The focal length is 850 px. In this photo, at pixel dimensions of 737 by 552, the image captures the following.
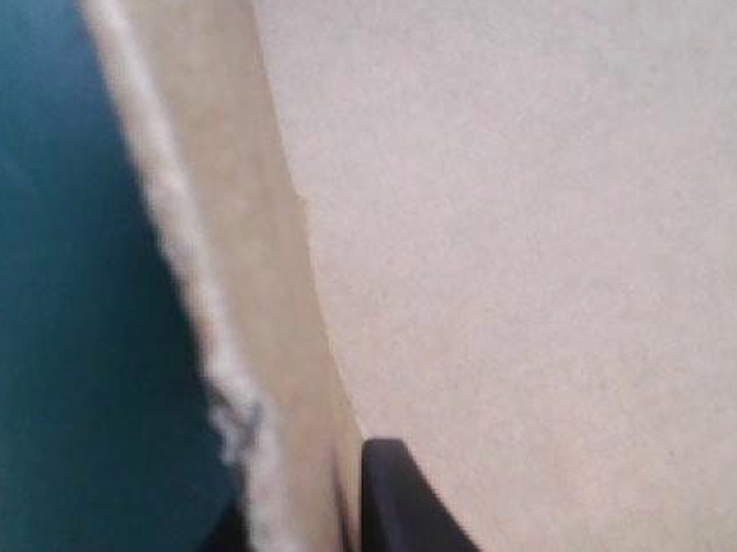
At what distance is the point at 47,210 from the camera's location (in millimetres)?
152

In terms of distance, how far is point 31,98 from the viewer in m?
0.151

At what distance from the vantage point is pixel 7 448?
0.162 metres

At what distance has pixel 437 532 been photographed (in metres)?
0.090
